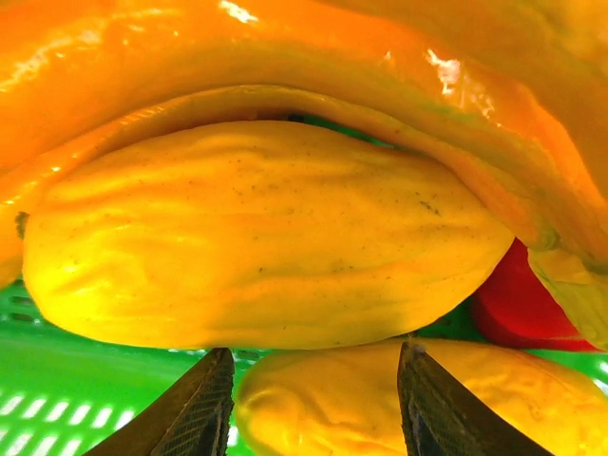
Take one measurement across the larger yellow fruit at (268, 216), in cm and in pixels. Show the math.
Actual span ~ 5.4 cm
Edges: (268, 121), (268, 347)
Span in pixels = 347 - 121 = 226 px
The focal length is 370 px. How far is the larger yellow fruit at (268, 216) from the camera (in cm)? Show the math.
Distance from the camera = focal length * actual span / span in pixels = 370 * 5.4 / 226 = 8.8 cm
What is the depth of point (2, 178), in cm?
7.8
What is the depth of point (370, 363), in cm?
10.8
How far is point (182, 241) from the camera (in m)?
0.079
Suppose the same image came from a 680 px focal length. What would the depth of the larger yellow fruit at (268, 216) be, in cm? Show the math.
Distance from the camera = focal length * actual span / span in pixels = 680 * 5.4 / 226 = 16.2 cm
